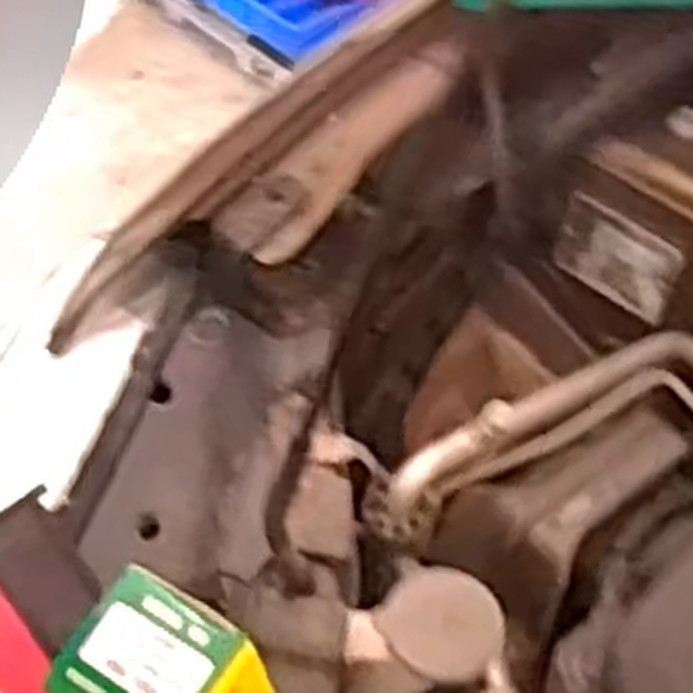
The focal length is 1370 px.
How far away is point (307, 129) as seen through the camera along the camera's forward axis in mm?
829

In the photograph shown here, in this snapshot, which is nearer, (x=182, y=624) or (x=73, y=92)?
(x=182, y=624)

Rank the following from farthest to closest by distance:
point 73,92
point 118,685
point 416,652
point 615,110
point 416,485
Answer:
point 73,92 > point 615,110 > point 416,485 > point 416,652 > point 118,685

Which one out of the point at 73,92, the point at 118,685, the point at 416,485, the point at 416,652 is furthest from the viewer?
the point at 73,92

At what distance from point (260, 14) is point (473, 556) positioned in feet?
5.47

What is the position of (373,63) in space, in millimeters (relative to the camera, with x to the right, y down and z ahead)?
(17, -177, 848)

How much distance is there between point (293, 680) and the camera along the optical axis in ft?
2.24

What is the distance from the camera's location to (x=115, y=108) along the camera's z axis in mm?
2302

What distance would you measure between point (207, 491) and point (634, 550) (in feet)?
0.77

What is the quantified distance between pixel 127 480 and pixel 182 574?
0.06 meters

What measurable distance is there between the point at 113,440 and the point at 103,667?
0.567 feet

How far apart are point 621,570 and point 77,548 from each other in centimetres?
29.1

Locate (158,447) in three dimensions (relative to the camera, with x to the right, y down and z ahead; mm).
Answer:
(-104, 56, 756)

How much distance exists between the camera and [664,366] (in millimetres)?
862

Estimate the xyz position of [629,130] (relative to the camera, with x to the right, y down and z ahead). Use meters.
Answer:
(0.180, -0.137, 0.871)

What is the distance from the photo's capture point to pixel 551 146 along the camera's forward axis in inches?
34.06

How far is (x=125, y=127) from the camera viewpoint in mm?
2277

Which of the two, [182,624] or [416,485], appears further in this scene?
[416,485]

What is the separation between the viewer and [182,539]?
0.73 m

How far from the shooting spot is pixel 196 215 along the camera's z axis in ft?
2.65

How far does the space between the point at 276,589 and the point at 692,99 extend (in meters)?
0.42

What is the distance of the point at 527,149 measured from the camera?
867 mm

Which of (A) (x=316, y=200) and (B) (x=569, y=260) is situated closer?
(A) (x=316, y=200)
